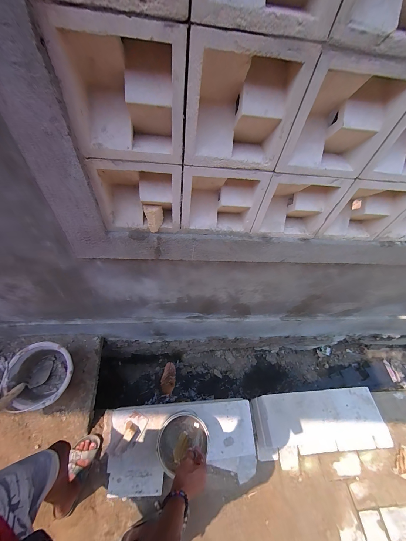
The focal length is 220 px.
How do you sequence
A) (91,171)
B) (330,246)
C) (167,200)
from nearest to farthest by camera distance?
1. (91,171)
2. (167,200)
3. (330,246)

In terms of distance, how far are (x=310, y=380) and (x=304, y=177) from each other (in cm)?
150.3

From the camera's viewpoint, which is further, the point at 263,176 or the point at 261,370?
the point at 261,370

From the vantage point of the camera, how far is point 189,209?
1.945 feet

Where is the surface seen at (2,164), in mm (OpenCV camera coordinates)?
(-378, -200, 419)

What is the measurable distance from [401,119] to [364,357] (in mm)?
1754

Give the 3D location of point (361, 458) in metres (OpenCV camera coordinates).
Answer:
(0.769, 0.916, 1.082)

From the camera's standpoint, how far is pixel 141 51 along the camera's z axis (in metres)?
0.34

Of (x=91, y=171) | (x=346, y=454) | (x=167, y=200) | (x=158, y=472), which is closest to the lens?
(x=91, y=171)

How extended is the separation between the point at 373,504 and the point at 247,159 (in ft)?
4.98

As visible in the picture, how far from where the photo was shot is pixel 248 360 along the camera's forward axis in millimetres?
1573

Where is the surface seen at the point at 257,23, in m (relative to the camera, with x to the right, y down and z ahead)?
(0.075, -0.341, 0.307)

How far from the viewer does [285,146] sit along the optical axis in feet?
1.47

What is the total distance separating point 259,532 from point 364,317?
107.4 centimetres

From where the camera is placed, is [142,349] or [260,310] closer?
[260,310]

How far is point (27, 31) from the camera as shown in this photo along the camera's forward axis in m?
0.29

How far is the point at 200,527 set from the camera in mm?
900

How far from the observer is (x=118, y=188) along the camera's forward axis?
568mm

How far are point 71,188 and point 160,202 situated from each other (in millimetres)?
191

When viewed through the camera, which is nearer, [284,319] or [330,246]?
[330,246]

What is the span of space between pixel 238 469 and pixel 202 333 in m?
0.61

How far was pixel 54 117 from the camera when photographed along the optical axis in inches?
14.54

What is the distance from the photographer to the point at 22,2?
277 millimetres
